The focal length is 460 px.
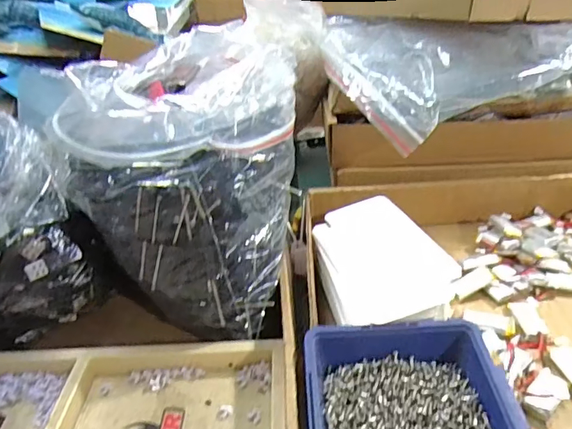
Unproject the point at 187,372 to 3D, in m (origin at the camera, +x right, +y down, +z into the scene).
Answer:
(-0.080, 0.128, 0.371)

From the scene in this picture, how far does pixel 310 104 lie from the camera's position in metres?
0.656

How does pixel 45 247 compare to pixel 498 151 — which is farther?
pixel 498 151

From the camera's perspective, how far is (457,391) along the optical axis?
304 mm

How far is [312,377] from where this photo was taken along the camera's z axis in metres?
0.297

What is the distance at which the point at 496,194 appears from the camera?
521 millimetres

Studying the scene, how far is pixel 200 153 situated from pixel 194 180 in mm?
20

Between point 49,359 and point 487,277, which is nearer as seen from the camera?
point 49,359

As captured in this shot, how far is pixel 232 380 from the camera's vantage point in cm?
36.4

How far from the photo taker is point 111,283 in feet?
1.427

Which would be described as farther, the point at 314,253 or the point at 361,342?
the point at 314,253

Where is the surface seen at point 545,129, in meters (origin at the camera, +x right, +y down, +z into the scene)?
(0.309, -0.102, 0.544)

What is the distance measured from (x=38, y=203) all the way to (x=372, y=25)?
0.438m

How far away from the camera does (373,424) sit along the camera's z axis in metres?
0.294

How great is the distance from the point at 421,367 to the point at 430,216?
246mm

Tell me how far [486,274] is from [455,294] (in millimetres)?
38

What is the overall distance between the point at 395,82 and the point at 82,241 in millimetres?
343

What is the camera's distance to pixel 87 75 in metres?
0.379

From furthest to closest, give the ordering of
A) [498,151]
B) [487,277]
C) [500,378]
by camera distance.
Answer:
[498,151]
[487,277]
[500,378]

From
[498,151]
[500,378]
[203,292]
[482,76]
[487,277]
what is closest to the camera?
[500,378]

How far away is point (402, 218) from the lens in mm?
449

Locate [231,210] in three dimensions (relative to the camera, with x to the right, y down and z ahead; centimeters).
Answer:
(-4.2, -0.3, 35.3)

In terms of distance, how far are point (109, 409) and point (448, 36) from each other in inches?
20.21
